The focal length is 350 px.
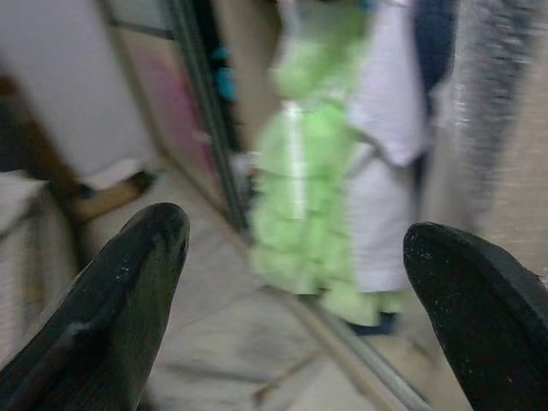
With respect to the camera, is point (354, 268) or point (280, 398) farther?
point (280, 398)

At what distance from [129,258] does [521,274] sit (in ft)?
0.25

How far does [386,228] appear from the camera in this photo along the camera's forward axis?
0.54m

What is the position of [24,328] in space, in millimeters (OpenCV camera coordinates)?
(-446, 219, 613)

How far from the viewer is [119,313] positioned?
0.197 feet

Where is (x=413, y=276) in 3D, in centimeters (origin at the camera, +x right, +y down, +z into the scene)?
(3.8, 2.1, 9.8)

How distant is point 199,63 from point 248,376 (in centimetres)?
78.8

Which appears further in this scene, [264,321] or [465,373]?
[264,321]

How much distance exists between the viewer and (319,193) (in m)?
0.69

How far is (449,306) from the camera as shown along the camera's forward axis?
0.264 feet

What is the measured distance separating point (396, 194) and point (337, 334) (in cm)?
45.3

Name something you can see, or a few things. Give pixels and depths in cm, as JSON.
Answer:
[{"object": "light green garment", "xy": [300, 197], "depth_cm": 71.7}]

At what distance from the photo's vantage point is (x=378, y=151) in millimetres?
478

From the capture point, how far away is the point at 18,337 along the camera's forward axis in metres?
0.59

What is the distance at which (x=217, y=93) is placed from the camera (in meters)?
0.94

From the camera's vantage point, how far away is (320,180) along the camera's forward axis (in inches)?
26.95

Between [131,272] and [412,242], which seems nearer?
[131,272]

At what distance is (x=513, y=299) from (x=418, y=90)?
0.39 metres
